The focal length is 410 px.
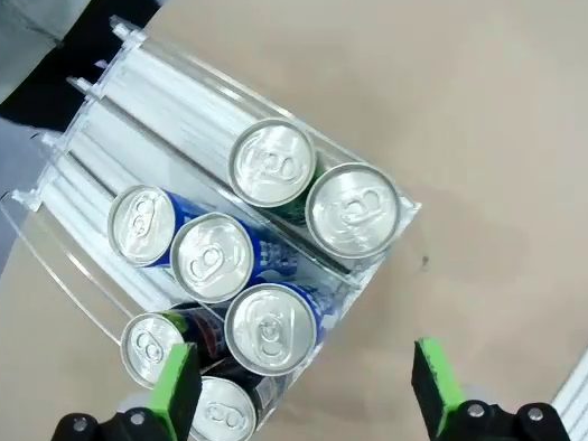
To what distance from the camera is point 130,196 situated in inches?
9.62

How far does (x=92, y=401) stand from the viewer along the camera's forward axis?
387mm

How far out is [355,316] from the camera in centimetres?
34.6

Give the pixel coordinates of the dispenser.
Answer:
(159,74)

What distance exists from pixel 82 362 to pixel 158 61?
1.145ft

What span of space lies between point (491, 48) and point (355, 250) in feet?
0.925

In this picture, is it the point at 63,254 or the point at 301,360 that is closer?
the point at 301,360

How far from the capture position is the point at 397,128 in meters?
0.356

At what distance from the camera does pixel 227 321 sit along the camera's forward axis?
219mm

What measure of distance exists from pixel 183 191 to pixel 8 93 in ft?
1.193

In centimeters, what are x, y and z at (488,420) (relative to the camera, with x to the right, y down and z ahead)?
(5.2, 5.4, 9.0)

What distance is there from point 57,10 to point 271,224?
41.9cm

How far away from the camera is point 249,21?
398 mm

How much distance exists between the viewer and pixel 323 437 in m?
0.339

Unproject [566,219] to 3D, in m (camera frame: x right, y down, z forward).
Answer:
(0.253, -0.001, 0.317)

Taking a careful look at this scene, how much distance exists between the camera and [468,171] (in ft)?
1.114

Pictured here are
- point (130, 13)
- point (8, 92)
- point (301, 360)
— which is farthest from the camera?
point (130, 13)

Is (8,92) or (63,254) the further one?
(8,92)
